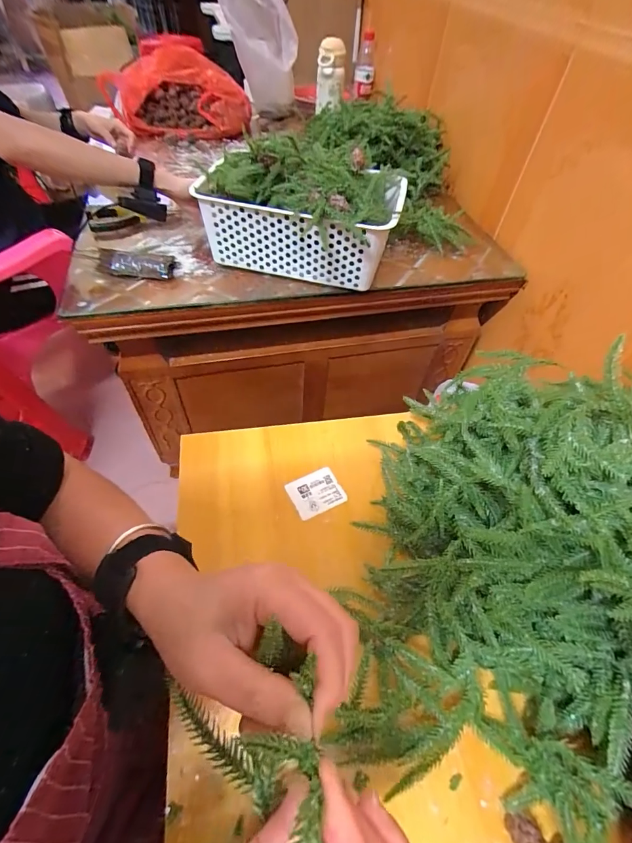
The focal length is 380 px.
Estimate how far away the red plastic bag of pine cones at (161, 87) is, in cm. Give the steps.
Opposite edges: (99, 89), (244, 91)
Actual size ≈ 38.3 cm
Apparent size = √((244 - 99)² + (91 - 89)²) = 145 px
Distance from the camera = focal length × actual size / apparent size = 380 × 38.3 / 145 = 100.4 cm
